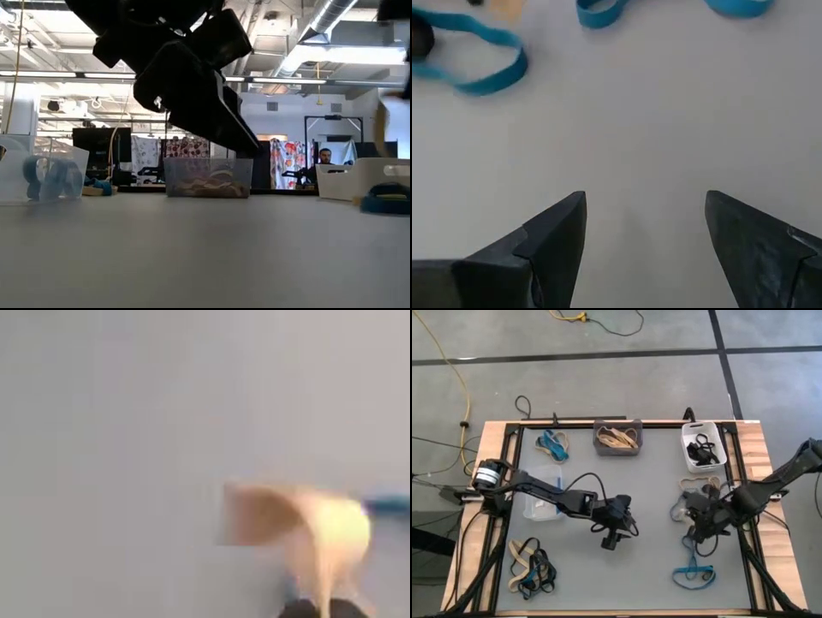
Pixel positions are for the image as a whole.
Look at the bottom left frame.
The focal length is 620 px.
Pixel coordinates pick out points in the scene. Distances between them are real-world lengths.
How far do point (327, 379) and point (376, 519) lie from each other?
5.9 cm

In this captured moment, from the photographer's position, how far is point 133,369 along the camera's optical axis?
0.26 metres

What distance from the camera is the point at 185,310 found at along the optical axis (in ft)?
0.86

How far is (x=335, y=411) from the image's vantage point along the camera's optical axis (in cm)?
24.3

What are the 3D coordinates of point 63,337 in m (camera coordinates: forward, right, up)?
(0.265, -0.057, 0.051)

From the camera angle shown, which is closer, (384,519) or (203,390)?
(384,519)

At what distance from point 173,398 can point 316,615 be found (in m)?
0.17

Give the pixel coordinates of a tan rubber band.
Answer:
[302, 533]

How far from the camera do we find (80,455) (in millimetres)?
250

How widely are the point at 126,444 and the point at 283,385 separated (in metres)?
0.07

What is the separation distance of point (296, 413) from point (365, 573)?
6.8 cm

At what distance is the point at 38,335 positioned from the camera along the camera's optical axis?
26.6 cm

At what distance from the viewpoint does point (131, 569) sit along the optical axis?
0.24 m

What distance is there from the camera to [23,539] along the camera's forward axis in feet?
0.80

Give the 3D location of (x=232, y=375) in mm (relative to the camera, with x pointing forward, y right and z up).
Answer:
(252, 12, 35)

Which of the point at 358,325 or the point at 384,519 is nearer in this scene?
the point at 384,519

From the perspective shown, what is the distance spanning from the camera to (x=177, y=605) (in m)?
0.23
